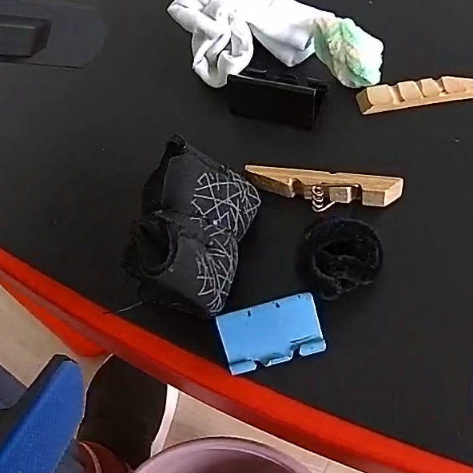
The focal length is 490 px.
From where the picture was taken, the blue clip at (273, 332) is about 15 cm away.
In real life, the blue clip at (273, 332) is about 3 cm long.
